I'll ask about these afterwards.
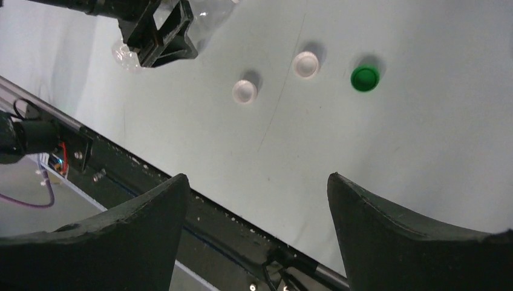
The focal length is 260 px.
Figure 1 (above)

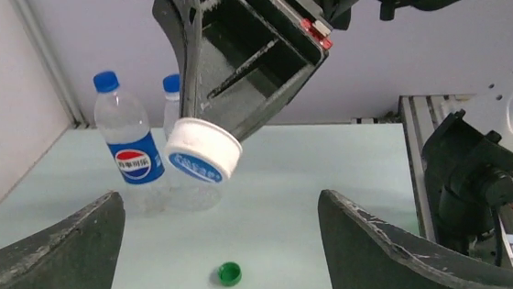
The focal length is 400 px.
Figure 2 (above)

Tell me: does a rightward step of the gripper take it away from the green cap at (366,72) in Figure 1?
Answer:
no
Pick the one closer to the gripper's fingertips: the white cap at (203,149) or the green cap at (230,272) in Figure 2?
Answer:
the white cap
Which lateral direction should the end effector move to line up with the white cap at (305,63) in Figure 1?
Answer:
right
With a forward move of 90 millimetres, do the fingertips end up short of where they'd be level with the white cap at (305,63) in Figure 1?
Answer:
yes
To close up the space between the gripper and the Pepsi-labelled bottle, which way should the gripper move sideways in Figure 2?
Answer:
left
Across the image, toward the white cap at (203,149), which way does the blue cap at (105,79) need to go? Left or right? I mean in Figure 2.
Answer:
right
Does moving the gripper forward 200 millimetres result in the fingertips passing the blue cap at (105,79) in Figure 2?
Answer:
no
